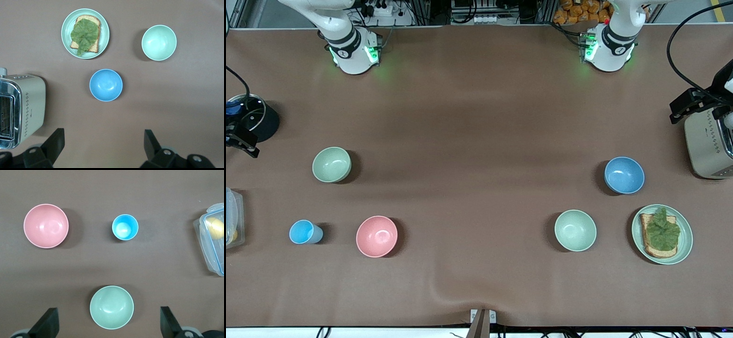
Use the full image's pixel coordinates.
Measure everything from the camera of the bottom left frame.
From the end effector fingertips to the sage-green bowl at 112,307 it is 0.43 metres.
